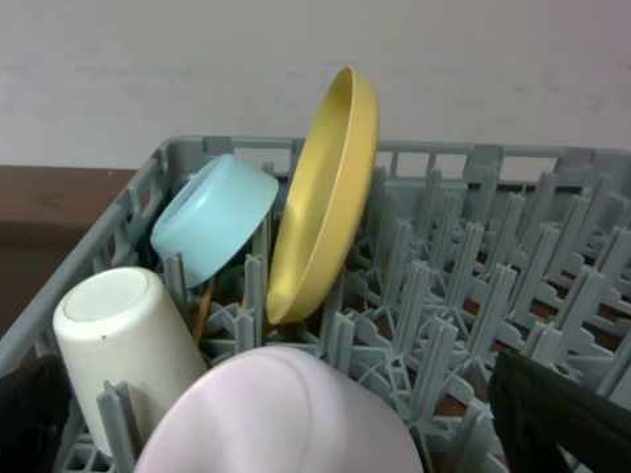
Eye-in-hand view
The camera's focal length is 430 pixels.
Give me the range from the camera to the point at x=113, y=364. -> About 19.7 cm.
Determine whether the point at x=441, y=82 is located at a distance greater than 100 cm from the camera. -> No.
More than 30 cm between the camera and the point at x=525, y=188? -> Yes.
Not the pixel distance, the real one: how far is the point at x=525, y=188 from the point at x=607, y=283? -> About 14.1 cm.
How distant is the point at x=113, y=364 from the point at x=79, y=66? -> About 49.2 cm.
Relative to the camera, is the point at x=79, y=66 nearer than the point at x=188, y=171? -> No.
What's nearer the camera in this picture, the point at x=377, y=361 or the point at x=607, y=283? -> The point at x=377, y=361.
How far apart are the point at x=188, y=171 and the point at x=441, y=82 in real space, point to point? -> About 34.5 cm.
